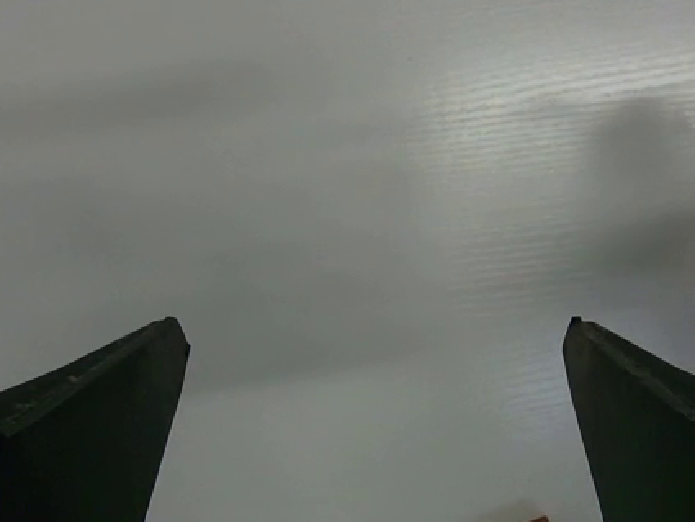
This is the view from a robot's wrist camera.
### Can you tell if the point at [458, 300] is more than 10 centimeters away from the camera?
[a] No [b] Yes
[b] Yes

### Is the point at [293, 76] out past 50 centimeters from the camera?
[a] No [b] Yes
[a] No

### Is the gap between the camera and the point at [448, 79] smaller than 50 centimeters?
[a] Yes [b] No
[a] Yes

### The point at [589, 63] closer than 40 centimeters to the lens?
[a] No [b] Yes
[b] Yes

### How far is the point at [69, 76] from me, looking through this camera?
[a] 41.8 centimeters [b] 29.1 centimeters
[b] 29.1 centimeters

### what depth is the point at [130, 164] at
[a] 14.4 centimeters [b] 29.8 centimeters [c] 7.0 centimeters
[b] 29.8 centimeters

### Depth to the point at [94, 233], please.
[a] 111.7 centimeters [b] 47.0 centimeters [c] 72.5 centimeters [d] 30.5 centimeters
[d] 30.5 centimeters

